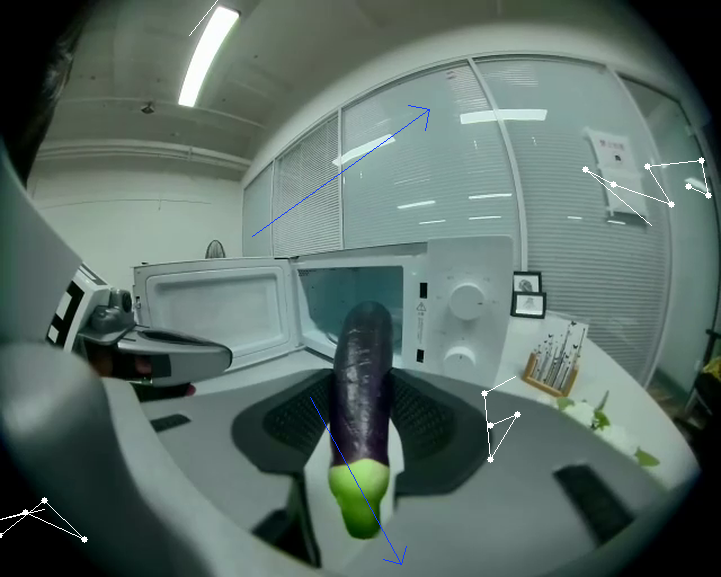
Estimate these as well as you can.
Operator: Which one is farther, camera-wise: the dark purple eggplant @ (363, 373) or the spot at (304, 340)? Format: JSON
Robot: {"result": "spot at (304, 340)"}
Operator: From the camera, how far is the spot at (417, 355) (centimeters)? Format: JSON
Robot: {"result_cm": 24.8}
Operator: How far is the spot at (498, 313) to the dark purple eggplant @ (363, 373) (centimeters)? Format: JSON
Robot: {"result_cm": 15.6}
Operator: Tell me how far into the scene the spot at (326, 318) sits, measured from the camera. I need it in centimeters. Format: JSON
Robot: {"result_cm": 50.9}
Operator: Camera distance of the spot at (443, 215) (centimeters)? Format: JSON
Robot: {"result_cm": 80.0}
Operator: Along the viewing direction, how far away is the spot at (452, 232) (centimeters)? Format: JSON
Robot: {"result_cm": 78.9}
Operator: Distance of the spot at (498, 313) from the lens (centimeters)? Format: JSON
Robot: {"result_cm": 15.2}
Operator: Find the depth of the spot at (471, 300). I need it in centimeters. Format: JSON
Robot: {"result_cm": 15.7}
